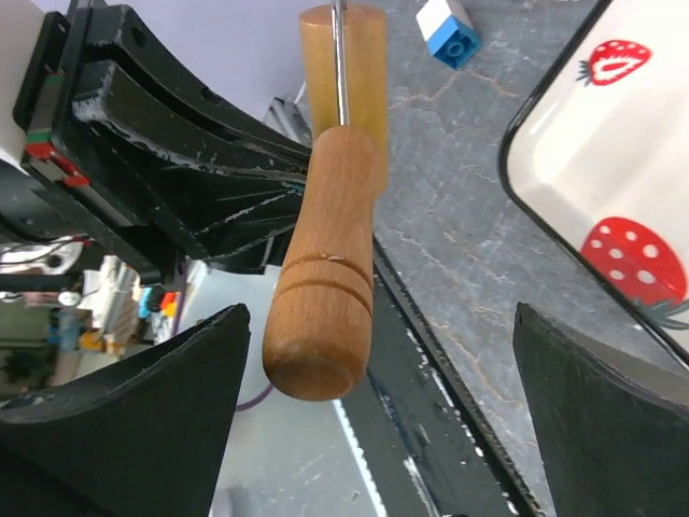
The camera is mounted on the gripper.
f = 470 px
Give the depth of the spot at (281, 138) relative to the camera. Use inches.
About 8.2 inches

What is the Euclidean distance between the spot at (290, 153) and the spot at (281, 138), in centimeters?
About 0.7 centimeters

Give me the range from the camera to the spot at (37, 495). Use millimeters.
About 64 millimeters

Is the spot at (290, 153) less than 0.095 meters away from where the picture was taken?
No

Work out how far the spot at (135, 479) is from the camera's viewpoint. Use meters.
About 0.084 meters

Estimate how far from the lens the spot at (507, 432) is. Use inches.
About 12.3 inches

